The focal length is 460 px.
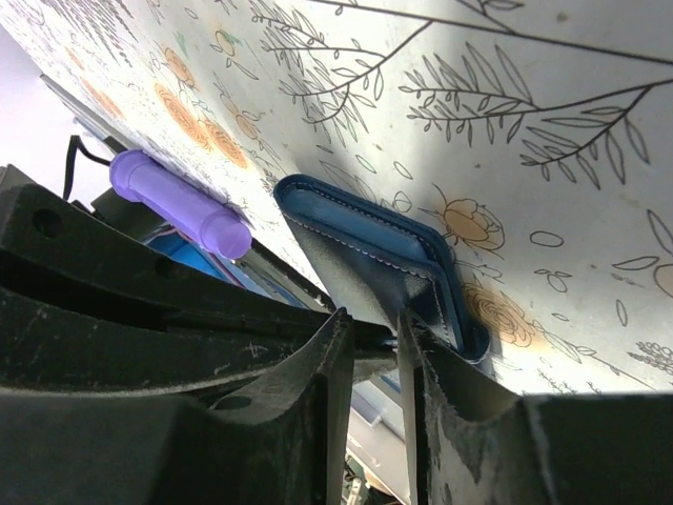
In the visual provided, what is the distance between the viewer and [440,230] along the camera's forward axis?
0.400 ft

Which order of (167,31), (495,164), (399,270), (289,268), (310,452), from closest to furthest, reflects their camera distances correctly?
1. (310,452)
2. (495,164)
3. (399,270)
4. (167,31)
5. (289,268)

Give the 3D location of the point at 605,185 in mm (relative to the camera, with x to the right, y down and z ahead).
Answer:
(43, -11, 69)

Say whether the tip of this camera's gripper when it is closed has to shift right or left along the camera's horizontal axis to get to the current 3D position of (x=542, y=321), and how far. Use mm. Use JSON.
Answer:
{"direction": "right", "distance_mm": 41}

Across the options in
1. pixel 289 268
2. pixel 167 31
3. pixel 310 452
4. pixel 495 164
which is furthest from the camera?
pixel 289 268

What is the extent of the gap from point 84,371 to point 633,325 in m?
0.123

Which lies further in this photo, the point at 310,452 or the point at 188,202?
the point at 188,202

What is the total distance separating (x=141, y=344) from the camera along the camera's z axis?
124 mm

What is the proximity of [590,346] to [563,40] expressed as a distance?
7.7cm

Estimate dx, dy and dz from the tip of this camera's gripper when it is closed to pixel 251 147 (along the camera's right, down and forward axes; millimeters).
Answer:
(-48, -63, 44)

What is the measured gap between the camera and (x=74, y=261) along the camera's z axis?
4.77 inches

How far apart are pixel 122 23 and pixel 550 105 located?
197 mm

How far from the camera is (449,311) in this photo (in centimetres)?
13.5

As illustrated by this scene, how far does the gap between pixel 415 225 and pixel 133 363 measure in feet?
0.271

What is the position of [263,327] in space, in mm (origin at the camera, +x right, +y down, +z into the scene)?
(-23, 24, 146)

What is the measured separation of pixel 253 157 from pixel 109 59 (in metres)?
0.134

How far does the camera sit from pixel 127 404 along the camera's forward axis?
0.035 meters

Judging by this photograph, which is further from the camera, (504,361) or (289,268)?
(289,268)

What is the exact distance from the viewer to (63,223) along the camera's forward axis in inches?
4.85

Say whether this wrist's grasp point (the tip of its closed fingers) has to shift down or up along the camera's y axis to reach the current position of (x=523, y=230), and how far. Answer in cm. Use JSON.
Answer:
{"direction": "up", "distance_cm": 2.5}

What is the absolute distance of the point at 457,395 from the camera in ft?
0.245

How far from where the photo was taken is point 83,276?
12.1cm

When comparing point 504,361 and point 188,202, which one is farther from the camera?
point 188,202

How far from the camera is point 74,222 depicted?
126mm

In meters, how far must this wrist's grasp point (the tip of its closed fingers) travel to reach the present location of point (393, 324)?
0.024

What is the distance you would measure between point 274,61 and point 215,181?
18.4 centimetres

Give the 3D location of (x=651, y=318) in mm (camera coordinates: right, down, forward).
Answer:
(61, 13, 82)
